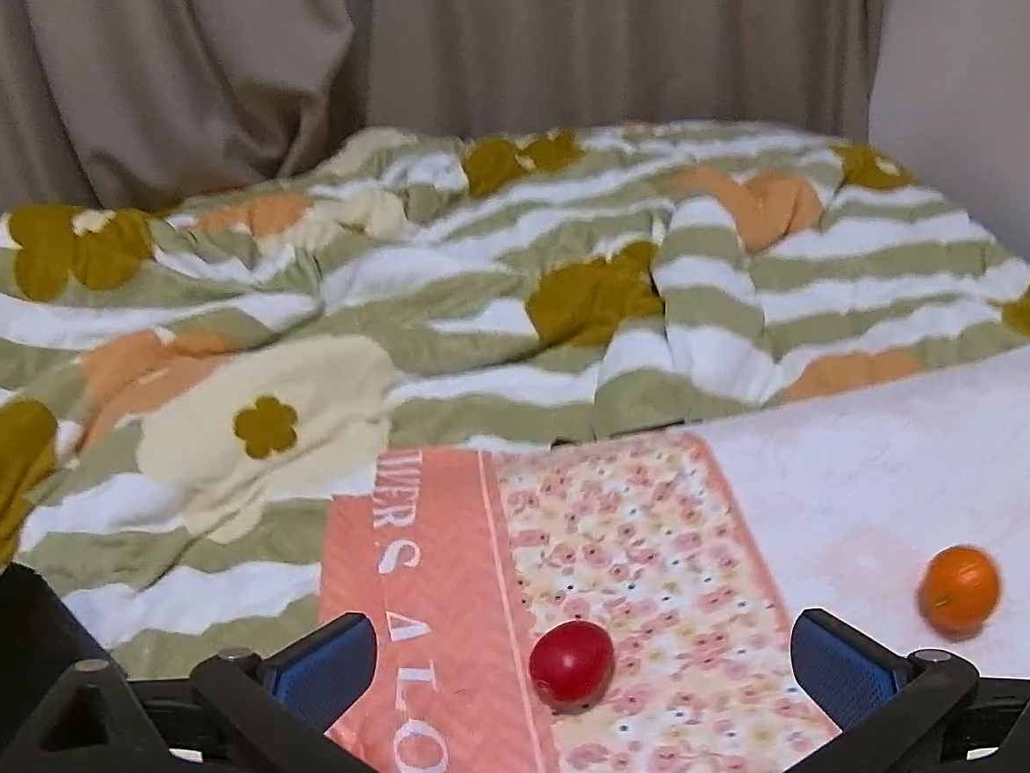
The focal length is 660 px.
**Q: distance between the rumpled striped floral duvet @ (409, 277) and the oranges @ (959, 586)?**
70.7 centimetres

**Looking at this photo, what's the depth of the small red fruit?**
24.0 centimetres

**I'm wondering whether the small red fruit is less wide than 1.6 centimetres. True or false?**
false

